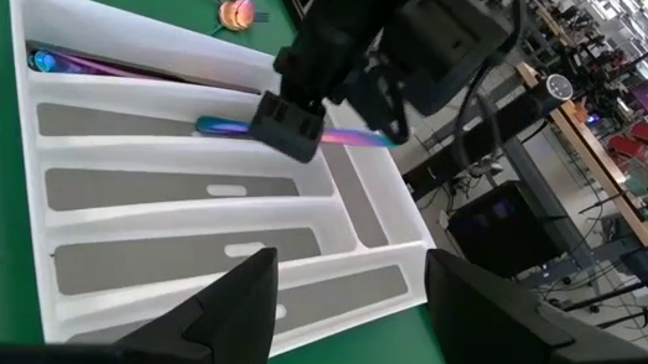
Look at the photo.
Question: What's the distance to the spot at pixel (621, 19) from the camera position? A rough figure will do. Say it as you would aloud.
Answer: four hundred twenty-nine centimetres

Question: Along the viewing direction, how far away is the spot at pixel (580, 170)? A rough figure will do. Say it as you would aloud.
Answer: two hundred sixty-eight centimetres

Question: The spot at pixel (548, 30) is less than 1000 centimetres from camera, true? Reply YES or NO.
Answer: YES

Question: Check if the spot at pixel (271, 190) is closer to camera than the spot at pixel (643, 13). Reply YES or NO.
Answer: YES

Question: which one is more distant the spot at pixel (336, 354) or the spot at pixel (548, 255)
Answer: the spot at pixel (548, 255)

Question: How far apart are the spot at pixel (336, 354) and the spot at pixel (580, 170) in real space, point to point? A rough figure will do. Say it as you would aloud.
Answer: two hundred eighty-nine centimetres

